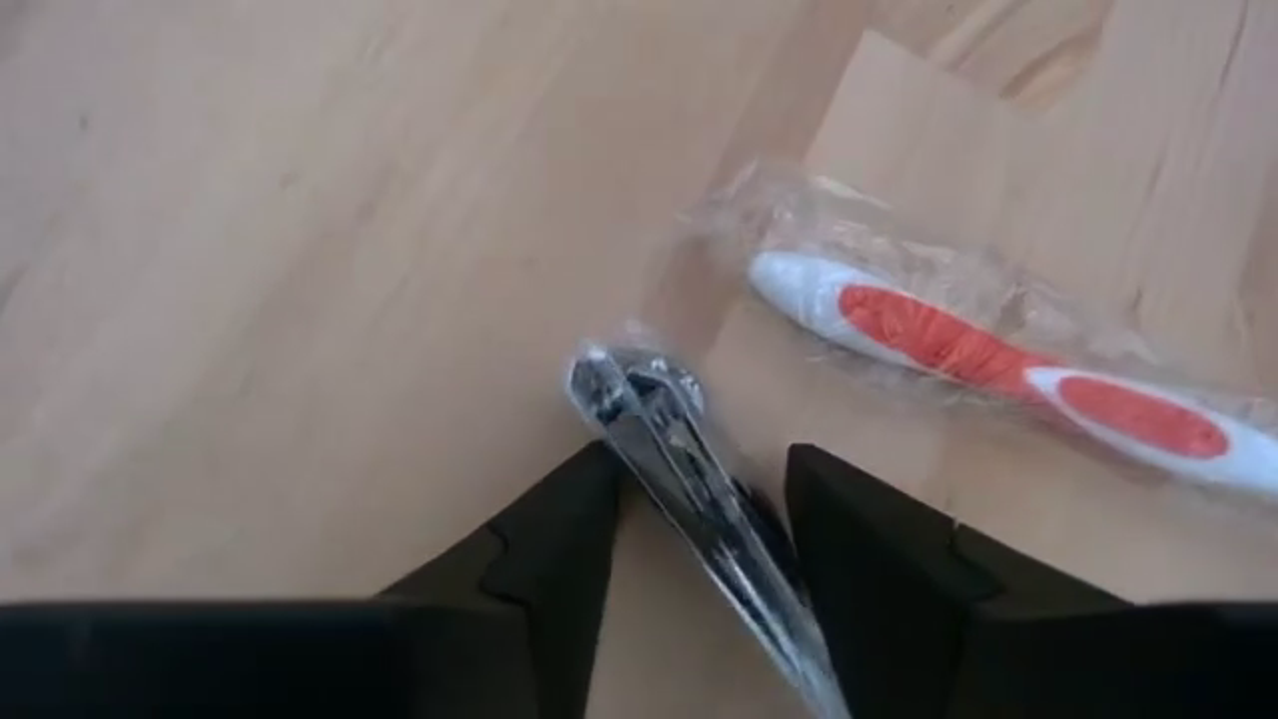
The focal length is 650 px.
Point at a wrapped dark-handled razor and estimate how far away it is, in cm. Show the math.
Position in the image: (669, 450)
Opposite edges: (599, 344), (823, 637)
Size in the image = sqrt((823 - 599)^2 + (637 - 344)^2) = 369 px
Actual size: about 5.3 cm
Depth = focal length * actual size / size in the image = 650 * 5.3 / 369 = 9.3 cm
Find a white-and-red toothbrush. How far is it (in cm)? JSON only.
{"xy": [999, 360], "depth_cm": 10.1}
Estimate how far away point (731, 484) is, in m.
0.090
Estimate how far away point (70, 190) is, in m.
0.096
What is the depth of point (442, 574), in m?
0.065
